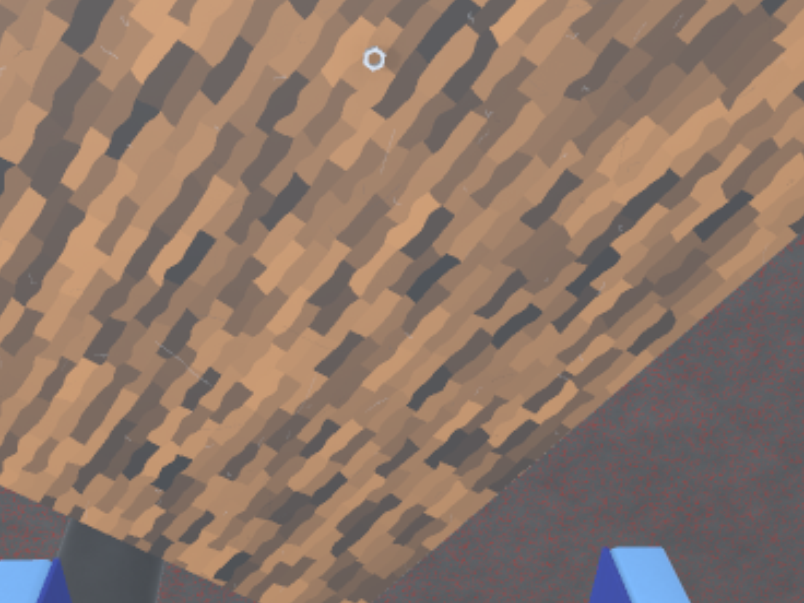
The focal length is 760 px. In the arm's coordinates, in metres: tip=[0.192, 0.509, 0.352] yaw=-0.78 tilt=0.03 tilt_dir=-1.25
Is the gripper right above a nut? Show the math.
Nut: at (379, 64)
Spot straight below the gripper: (308, 101)
Gap right in the image: about 0.035 m
Gap up in the image: about 0.019 m
Image right, in the arm's axes = (cos(yaw), sin(yaw)) = (cos(-0.78), sin(-0.78)) = (0.711, -0.703)
Image up, in the arm's axes = (-sin(yaw), cos(yaw)) = (0.703, 0.711)
Move = gap right * image right + gap up * image up = 0.035 * (0.711, -0.703) + 0.019 * (0.703, 0.711) = (0.038, -0.011) m
Target = tip + move = (0.192, 0.509) + (0.038, -0.011) = (0.230, 0.498) m
Distance to move = sqrt(0.038^2 + (-0.011)^2) = 0.040 m
Lined up (within 0.02 m)? 0.040 >= 0.02, so no
